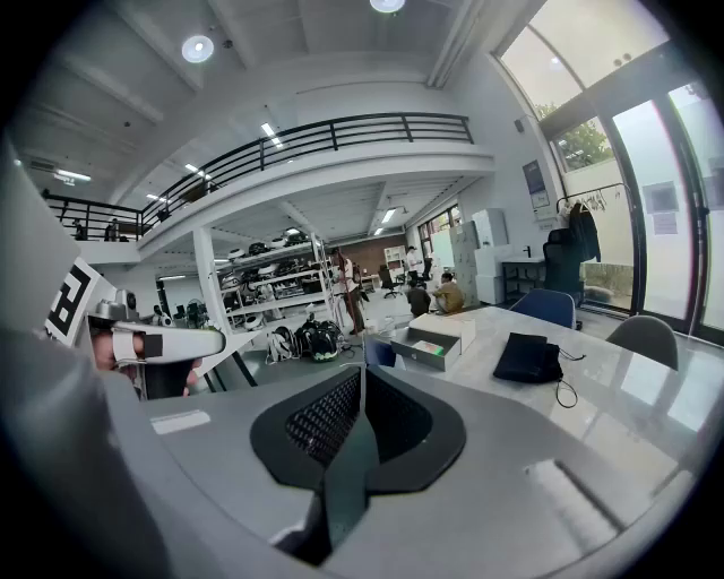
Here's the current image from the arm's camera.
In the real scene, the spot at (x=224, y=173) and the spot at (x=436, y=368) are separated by 158.2 inches, point to point.
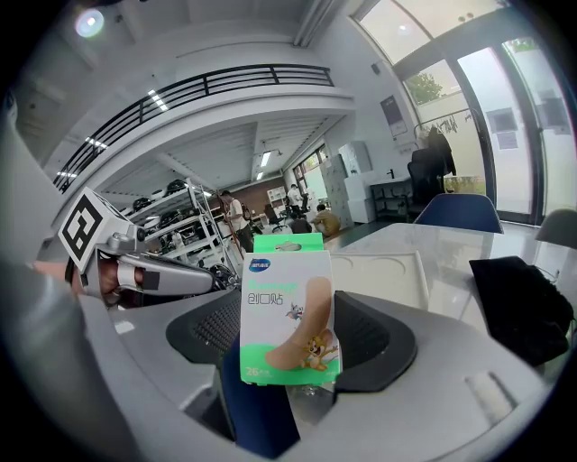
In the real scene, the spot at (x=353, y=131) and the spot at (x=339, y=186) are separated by 51.2 inches, point to point.
